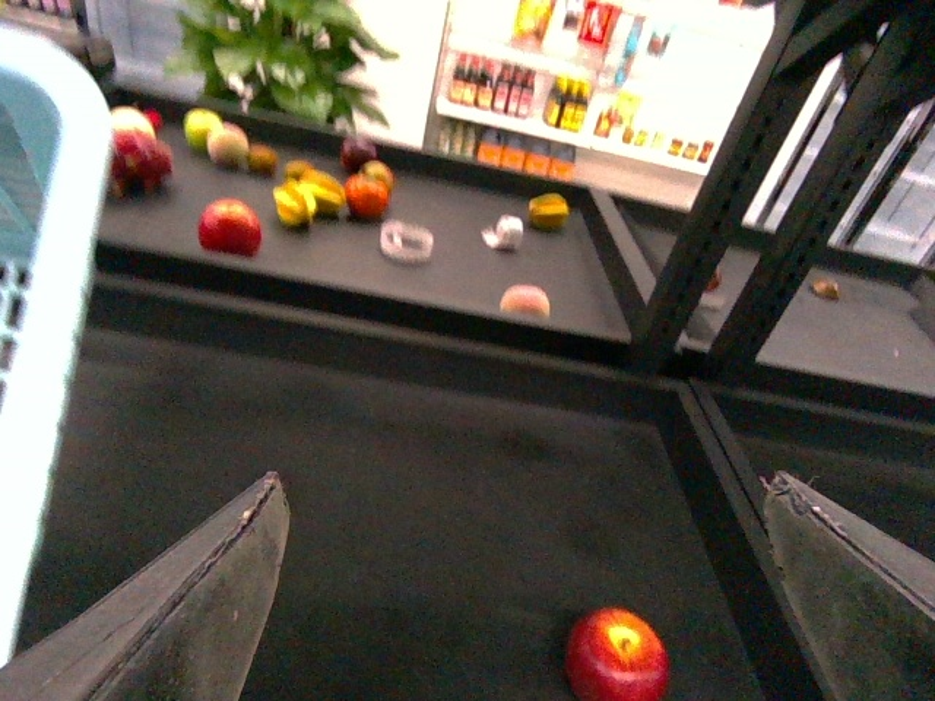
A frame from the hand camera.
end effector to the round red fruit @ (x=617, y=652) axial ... 21.0cm
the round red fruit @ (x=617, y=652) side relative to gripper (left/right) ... right
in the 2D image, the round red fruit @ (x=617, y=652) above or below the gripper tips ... below
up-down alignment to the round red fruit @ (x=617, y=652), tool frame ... 37.2cm down
